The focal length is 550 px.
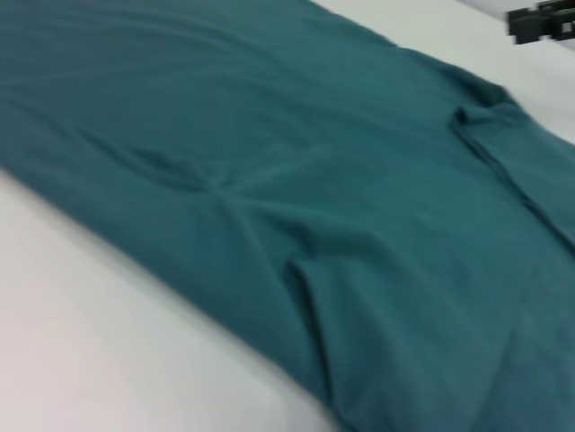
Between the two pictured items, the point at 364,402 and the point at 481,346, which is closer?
the point at 364,402

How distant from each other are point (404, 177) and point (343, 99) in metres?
0.120

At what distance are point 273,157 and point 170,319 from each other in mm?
161

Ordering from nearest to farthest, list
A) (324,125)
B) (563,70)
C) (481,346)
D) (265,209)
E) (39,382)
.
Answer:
(39,382), (481,346), (265,209), (324,125), (563,70)

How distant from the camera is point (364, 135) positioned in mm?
427

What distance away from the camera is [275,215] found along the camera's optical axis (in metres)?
0.317

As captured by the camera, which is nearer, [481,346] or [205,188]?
[481,346]

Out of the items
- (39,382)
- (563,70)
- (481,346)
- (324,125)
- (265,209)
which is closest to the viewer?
(39,382)

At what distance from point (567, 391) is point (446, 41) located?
1.730ft

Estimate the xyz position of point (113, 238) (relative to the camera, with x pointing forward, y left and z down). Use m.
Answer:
(0.275, 0.084, 0.009)

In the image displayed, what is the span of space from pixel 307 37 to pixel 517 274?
0.363 meters

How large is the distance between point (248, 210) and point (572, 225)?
0.746 feet

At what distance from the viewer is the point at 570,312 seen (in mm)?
303

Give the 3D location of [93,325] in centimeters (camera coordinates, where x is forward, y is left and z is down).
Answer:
(23.4, 7.9, 4.5)

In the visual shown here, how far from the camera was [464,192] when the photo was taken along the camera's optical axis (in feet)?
1.274

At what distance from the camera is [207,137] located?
14.79 inches

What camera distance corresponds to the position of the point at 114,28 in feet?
1.610

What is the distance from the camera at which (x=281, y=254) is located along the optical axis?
0.954ft

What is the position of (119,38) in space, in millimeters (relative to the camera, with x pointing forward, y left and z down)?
(477, 139, -156)

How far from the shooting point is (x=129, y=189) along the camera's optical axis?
1.015 ft

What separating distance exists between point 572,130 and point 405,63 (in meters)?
0.175

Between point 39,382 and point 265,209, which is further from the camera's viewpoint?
point 265,209

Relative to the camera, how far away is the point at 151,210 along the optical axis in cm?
29.8
